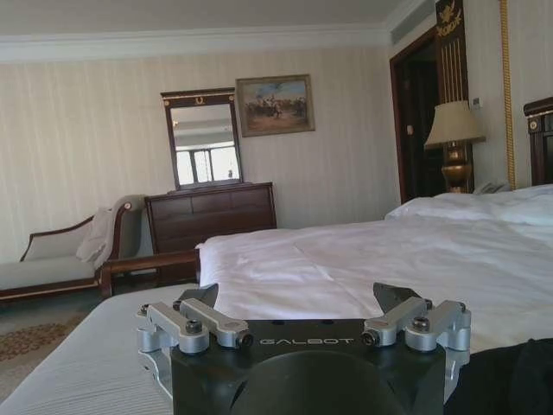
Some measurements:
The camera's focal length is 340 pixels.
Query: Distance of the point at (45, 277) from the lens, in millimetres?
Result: 2733 mm
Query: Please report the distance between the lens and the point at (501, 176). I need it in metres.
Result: 2.499 m
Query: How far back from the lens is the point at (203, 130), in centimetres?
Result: 350.9 cm
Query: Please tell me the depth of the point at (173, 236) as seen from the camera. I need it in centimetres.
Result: 308.4 cm
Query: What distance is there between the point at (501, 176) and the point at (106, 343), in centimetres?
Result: 270.4 cm
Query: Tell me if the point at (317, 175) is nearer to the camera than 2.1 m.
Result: No
